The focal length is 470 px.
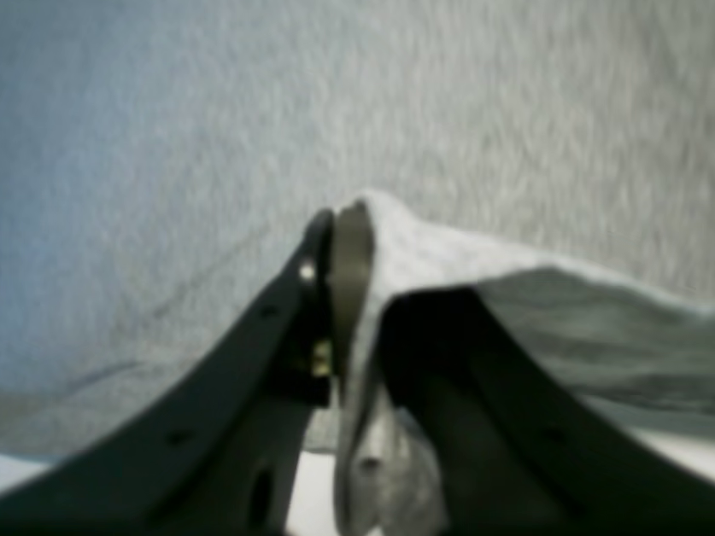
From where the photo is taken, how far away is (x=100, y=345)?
0.29 metres

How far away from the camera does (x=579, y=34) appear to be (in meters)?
0.21

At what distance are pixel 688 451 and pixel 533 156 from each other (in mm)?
125

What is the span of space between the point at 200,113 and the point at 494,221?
0.21 m

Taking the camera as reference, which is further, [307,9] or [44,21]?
[44,21]

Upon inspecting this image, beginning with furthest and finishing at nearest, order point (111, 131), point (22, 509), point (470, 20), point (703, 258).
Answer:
point (111, 131) > point (470, 20) > point (703, 258) > point (22, 509)

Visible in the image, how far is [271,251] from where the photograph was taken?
249 millimetres

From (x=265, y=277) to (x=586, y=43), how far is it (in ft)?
0.62

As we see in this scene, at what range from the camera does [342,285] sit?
9.2 cm

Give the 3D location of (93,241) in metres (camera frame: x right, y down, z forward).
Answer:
(-0.175, -0.017, 0.316)

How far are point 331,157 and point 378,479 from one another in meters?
0.19

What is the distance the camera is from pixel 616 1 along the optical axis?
0.683 feet

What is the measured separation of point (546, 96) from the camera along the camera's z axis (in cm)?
20.9

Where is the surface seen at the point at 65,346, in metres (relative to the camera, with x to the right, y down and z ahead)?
(-0.184, 0.049, 0.300)

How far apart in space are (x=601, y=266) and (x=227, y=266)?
18.4 cm

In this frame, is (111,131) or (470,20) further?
(111,131)

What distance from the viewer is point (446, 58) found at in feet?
0.78

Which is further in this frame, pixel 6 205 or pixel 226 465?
pixel 6 205

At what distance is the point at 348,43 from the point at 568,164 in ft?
0.48

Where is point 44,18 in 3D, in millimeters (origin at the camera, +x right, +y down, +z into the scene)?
(-280, -225, 424)

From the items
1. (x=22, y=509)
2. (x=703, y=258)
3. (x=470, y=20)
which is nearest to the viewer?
(x=22, y=509)

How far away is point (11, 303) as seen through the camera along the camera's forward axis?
1.111 feet

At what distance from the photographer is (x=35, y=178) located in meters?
0.37
